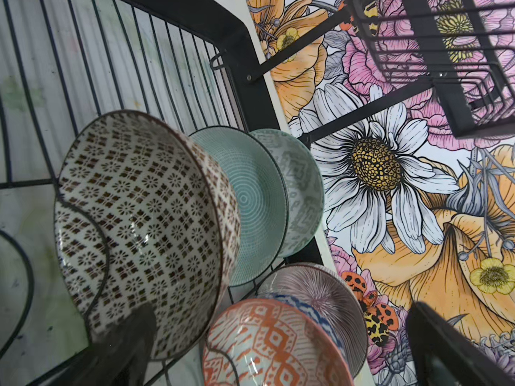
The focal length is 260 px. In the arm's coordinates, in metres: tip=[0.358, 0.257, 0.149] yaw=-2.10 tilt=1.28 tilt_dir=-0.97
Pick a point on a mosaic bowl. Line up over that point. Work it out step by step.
Mosaic bowl: at (146, 199)
Spot straight below the gripper: (202, 325)
Offset right in the picture ≈ -0.009 m
Offset up in the picture ≈ 0.076 m
Picture right, in the arm's axes = (cos(yaw), sin(yaw)) = (cos(-2.10), sin(-2.10)) = (-0.505, -0.863)
Picture up, in the arm's axes = (-sin(yaw), cos(yaw)) = (0.863, -0.505)
Move = offset right × picture right + offset up × picture up = -0.009 × (-0.505, -0.863) + 0.076 × (0.863, -0.505) = (0.070, -0.031) m
New position = tip + move = (0.358, 0.257) + (0.070, -0.031) = (0.428, 0.226) m
Distance to move = √(0.070² + (-0.031)²) = 0.077 m
Already lined up (within 0.02 m)? 0.077 ≥ 0.02, so no
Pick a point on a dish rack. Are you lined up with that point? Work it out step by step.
Dish rack: at (85, 40)
Spot straight below the gripper: (202, 325)
Offset right in the picture ≈ -0.080 m
Offset up in the picture ≈ 0.191 m
Picture right, in the arm's axes = (cos(yaw), sin(yaw)) = (cos(-2.10), sin(-2.10)) = (-0.505, -0.863)
Picture up, in the arm's axes = (-sin(yaw), cos(yaw)) = (0.863, -0.505)
Move = offset right × picture right + offset up × picture up = -0.080 × (-0.505, -0.863) + 0.191 × (0.863, -0.505) = (0.205, -0.027) m
New position = tip + move = (0.358, 0.257) + (0.205, -0.027) = (0.563, 0.230) m
Distance to move = √(0.205² + (-0.027)²) = 0.207 m
Lined up (within 0.02 m)? 0.207 ≥ 0.02, so no
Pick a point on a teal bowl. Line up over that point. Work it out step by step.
Teal bowl: at (242, 156)
Spot straight below the gripper: (202, 325)
Offset right in the picture ≈ 0.024 m
Offset up in the picture ≈ 0.106 m
Picture right, in the arm's axes = (cos(yaw), sin(yaw)) = (cos(-2.10), sin(-2.10)) = (-0.505, -0.863)
Picture up, in the arm's axes = (-sin(yaw), cos(yaw)) = (0.863, -0.505)
Move = offset right × picture right + offset up × picture up = 0.024 × (-0.505, -0.863) + 0.106 × (0.863, -0.505) = (0.079, -0.074) m
New position = tip + move = (0.358, 0.257) + (0.079, -0.074) = (0.437, 0.183) m
Distance to move = √(0.079² + (-0.074)²) = 0.108 m
Already lined up (within 0.02 m)? 0.108 ≥ 0.02, so no
